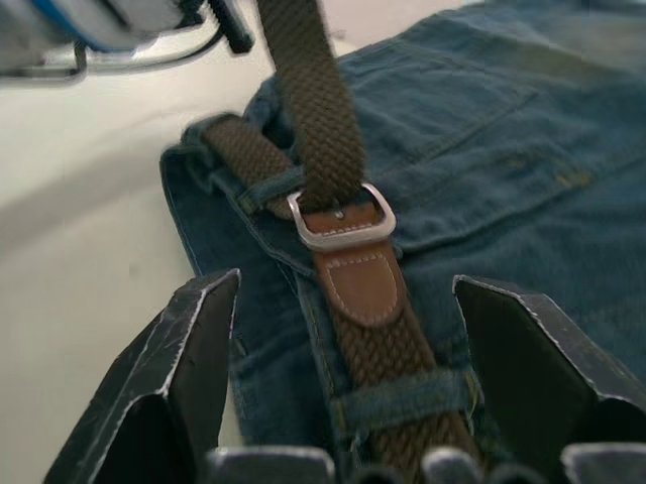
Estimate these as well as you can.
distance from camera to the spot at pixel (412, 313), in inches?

5.4

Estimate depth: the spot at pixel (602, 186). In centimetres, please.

21.2

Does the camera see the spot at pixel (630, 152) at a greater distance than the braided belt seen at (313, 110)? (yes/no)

Yes

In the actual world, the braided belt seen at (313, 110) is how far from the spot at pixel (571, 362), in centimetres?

12.5

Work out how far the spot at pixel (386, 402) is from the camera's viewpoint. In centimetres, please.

11.6

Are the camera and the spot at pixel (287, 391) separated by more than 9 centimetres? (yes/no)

Yes

